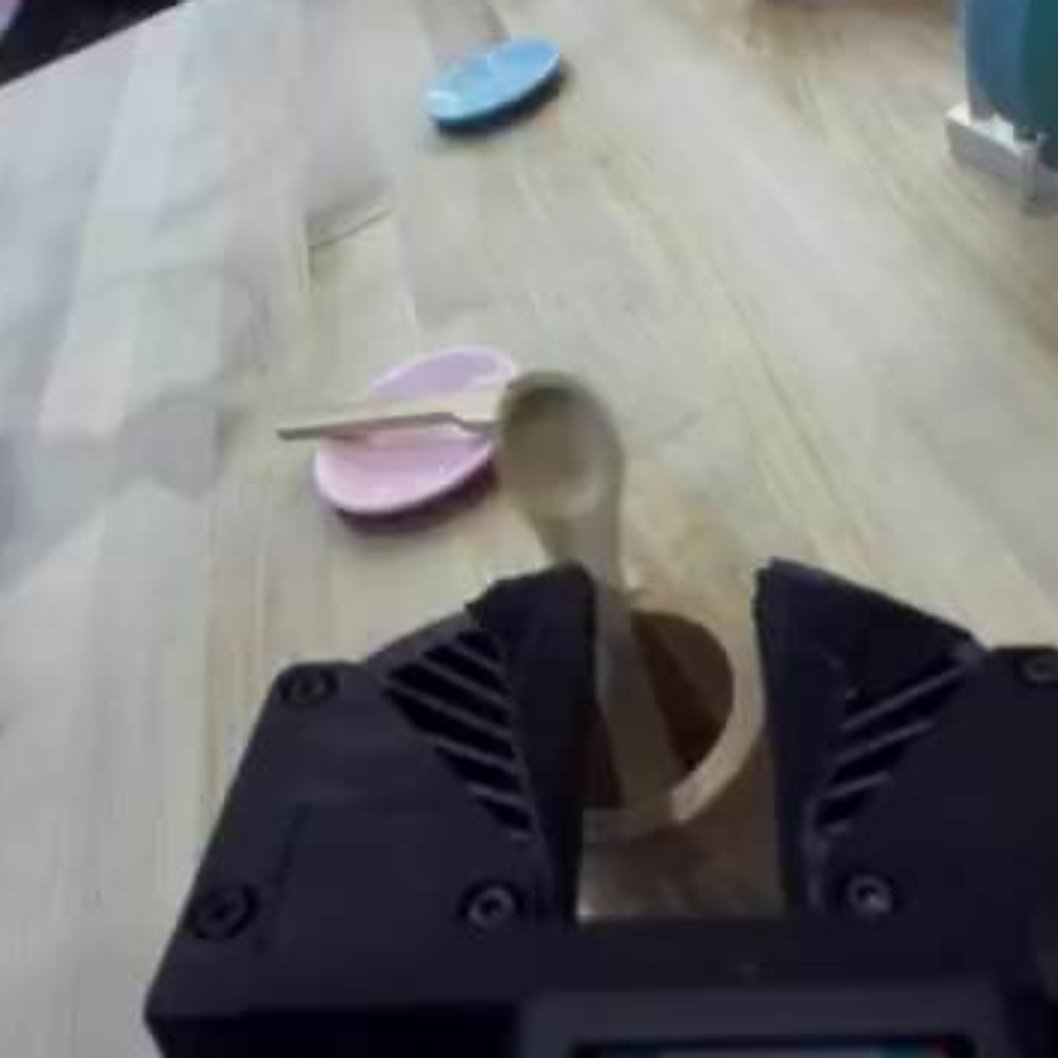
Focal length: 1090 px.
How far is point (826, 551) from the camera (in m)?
0.294
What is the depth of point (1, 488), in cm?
46.5
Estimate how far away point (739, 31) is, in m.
0.538
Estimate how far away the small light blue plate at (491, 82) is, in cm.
56.8
